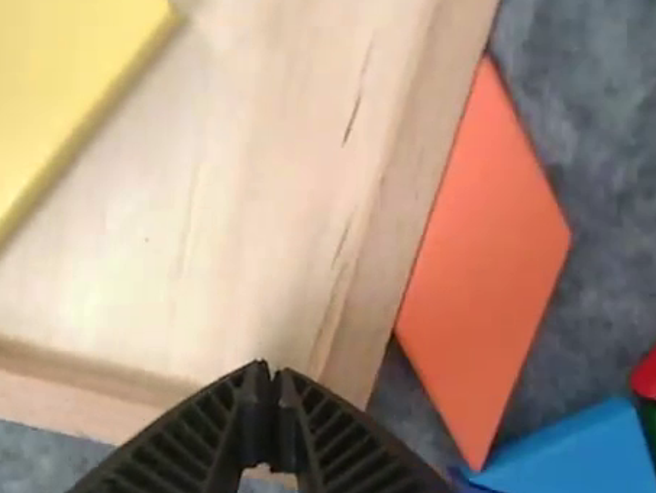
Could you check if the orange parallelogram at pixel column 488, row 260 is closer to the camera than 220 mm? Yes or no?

Yes.

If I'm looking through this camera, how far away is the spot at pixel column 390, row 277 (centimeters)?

11.7

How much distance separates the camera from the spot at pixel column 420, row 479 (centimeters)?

9.2

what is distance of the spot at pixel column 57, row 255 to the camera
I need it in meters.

0.121

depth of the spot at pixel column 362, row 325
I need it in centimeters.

11.7

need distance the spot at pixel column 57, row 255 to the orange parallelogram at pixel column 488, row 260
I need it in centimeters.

7.9

